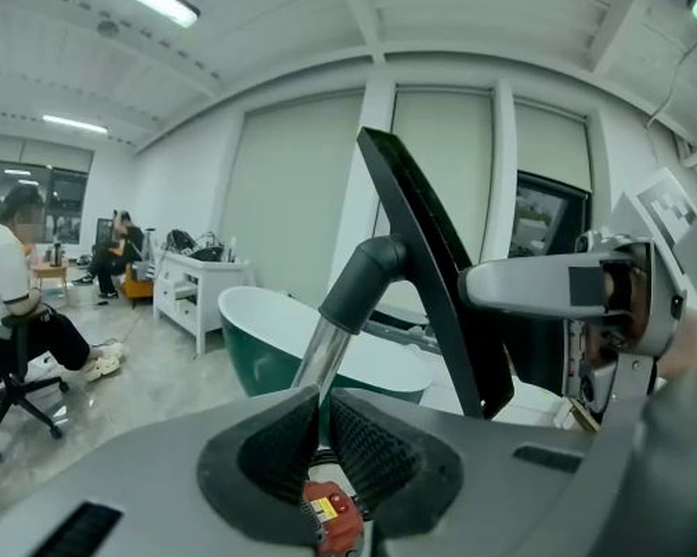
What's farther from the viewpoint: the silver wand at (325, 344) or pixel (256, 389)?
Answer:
pixel (256, 389)
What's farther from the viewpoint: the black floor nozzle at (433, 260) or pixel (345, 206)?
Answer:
pixel (345, 206)
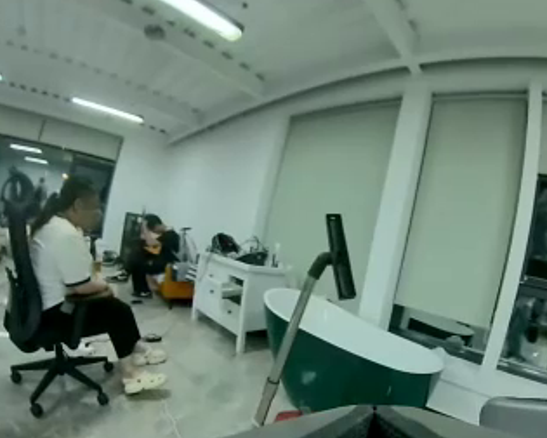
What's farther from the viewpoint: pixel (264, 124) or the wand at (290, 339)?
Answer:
pixel (264, 124)
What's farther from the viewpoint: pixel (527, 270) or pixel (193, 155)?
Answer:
pixel (193, 155)
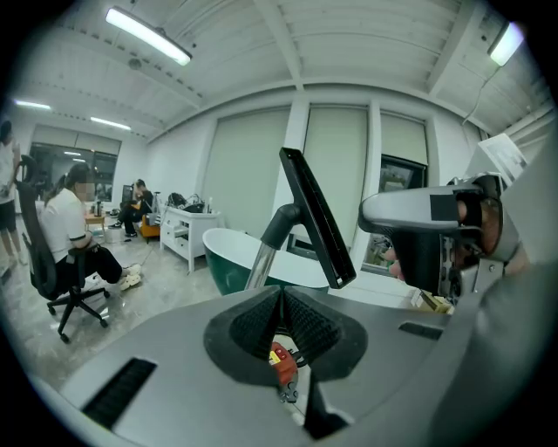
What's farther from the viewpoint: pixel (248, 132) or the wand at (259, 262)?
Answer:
pixel (248, 132)
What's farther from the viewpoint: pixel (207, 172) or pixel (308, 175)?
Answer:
pixel (207, 172)
